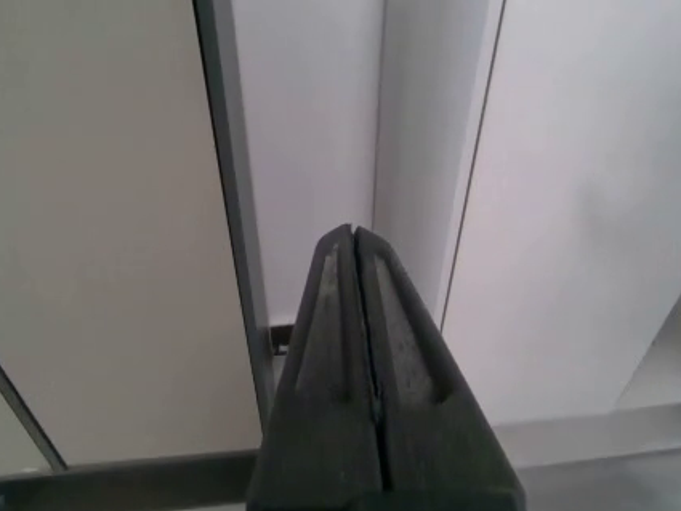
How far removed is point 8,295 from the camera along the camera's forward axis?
320mm

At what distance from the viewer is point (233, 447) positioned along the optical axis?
0.460 m

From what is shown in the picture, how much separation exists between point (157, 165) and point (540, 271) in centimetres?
27.1

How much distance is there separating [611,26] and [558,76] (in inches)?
1.29

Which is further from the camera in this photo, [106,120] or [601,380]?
[601,380]

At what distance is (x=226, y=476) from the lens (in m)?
0.486

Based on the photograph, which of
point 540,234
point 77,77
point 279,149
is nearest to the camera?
point 77,77

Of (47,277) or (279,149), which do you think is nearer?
(47,277)

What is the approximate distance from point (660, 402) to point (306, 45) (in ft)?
1.573

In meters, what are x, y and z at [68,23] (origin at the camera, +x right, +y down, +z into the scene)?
(-0.126, -0.107, 0.234)

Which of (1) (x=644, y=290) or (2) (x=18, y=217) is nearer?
(2) (x=18, y=217)

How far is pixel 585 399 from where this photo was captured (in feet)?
1.638

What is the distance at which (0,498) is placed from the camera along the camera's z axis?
0.458 metres

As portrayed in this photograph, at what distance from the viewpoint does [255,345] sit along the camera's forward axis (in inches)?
15.06

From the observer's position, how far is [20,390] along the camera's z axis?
374mm

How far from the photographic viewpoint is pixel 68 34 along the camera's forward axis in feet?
0.779

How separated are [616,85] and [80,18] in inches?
11.06

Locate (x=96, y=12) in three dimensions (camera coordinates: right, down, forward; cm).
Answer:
(-11.2, -11.2, 23.4)

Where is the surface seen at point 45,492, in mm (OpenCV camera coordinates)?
(-273, 220, 460)

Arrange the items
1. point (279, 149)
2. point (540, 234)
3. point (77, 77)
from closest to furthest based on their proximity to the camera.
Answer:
1. point (77, 77)
2. point (540, 234)
3. point (279, 149)

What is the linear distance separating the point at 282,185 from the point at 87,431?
0.295 m

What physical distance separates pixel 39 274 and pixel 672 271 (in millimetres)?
445

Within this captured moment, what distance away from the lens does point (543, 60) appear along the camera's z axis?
28.5cm
